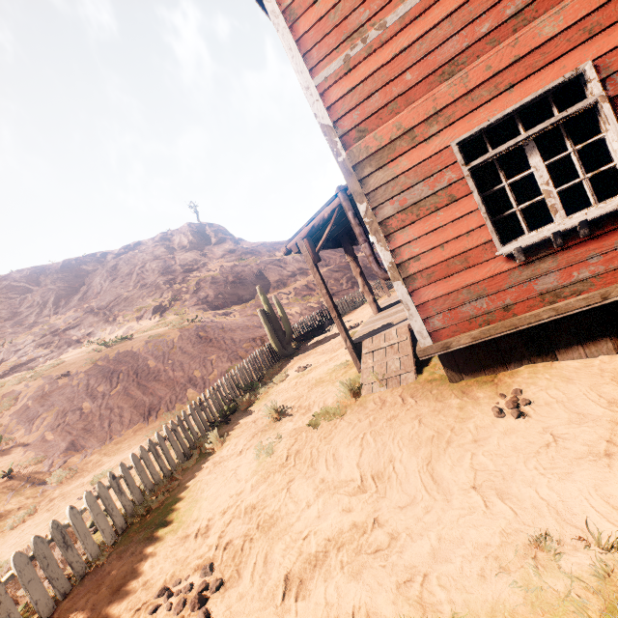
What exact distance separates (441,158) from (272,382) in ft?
25.4

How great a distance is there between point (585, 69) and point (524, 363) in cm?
335

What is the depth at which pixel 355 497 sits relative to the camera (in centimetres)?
352

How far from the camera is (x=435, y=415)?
409cm

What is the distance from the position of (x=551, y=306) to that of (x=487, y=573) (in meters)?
2.96

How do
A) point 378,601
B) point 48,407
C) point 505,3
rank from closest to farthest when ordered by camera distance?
point 378,601 < point 505,3 < point 48,407

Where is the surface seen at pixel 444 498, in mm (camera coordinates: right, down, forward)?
(1319, 1845, 3004)

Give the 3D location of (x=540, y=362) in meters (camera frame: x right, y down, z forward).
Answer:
(3.04, 0.70, 4.06)

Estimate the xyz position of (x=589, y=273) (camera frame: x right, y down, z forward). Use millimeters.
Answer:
(3246, -408, 3576)

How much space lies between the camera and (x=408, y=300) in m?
4.39

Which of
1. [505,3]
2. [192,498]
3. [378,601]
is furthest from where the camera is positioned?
[192,498]

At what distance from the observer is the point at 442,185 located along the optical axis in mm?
3939

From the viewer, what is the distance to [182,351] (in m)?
15.7

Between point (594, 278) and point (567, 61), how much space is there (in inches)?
92.9

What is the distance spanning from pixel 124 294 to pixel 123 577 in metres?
32.8

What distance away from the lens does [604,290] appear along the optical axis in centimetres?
349

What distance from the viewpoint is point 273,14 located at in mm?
4242

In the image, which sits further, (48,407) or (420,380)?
(48,407)

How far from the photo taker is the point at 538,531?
7.34 feet

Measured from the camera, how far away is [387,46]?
152 inches

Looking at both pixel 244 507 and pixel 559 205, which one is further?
pixel 244 507

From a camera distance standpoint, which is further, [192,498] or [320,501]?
[192,498]

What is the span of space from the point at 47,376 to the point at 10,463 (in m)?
6.89
